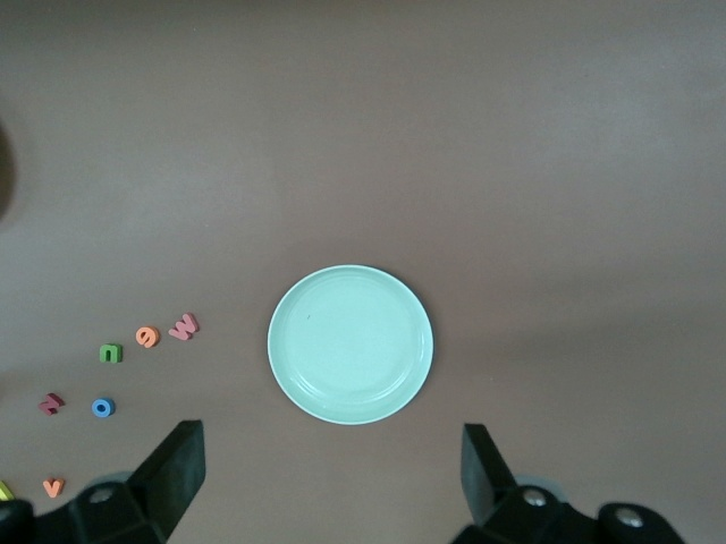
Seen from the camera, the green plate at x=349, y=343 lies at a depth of 54.6 centimeters.
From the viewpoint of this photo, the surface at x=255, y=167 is 52.5 centimeters away.
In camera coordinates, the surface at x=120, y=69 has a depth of 51.6 centimeters.
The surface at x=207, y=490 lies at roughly 58.6 centimeters from the camera.
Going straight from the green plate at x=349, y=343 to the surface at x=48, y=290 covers 39.2 centimeters.
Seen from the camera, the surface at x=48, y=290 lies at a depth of 55.6 centimeters.
